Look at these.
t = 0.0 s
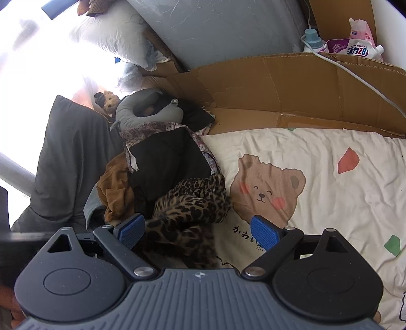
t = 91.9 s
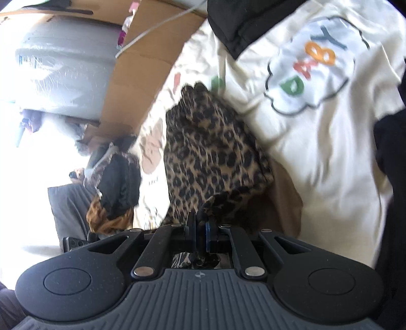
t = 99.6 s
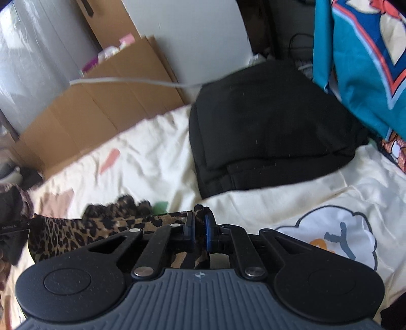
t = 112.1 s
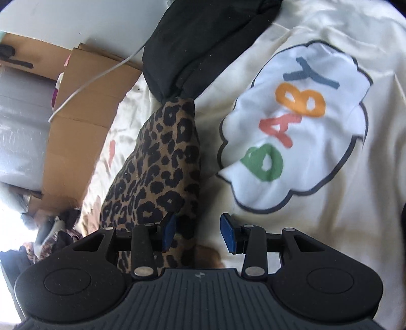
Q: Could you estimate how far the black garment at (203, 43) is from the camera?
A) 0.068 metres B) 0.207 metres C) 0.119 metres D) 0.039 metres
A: B
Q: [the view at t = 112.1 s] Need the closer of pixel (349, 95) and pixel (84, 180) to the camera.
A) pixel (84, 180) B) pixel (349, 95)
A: B
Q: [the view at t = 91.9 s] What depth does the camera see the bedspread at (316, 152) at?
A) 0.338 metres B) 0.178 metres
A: B
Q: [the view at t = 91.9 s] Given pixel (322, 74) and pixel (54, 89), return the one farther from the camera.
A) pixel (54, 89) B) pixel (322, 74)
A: A
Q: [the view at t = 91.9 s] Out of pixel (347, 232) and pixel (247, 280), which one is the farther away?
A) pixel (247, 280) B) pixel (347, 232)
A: B
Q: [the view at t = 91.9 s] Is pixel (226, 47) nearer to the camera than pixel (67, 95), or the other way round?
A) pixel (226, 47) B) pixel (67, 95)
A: A
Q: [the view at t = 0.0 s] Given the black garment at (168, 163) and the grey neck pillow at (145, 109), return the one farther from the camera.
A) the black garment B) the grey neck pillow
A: B
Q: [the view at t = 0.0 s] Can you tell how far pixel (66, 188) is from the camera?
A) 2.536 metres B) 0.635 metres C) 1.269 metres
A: B
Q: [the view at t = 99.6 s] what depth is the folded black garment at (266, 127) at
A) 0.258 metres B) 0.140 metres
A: A
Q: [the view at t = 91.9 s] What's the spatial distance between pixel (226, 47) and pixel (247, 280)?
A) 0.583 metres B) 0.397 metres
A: B
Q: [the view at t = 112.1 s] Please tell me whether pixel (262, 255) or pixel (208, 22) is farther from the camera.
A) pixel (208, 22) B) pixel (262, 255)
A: A
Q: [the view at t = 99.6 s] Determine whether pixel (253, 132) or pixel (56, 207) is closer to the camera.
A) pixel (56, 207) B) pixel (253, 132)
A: B
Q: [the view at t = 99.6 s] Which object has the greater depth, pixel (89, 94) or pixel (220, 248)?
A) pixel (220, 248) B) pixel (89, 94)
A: B
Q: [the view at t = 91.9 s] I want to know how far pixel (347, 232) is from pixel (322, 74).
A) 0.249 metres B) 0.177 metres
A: B
